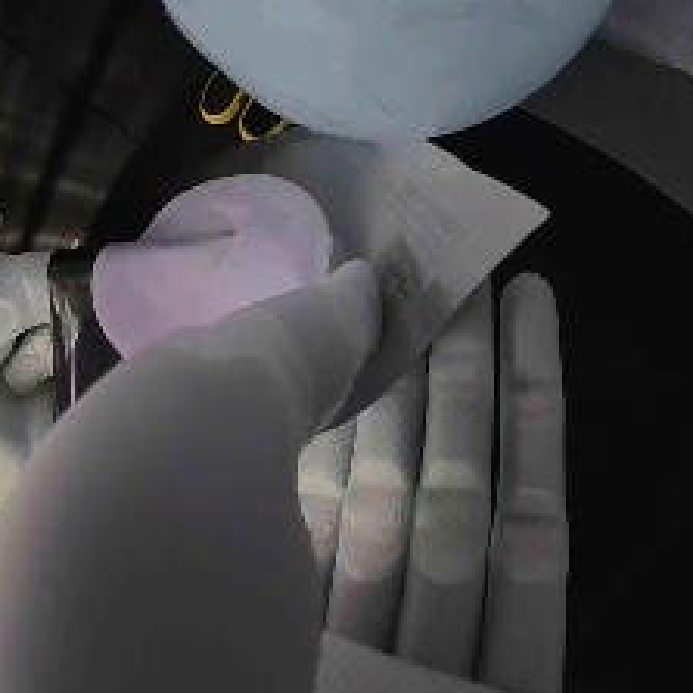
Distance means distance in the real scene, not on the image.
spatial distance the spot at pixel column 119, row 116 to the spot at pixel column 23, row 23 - 34.2 centimetres.
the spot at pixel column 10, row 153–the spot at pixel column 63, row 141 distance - 15.1 centimetres.
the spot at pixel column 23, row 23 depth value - 75.6 centimetres.
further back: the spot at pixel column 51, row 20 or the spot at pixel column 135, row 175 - The spot at pixel column 135, row 175.
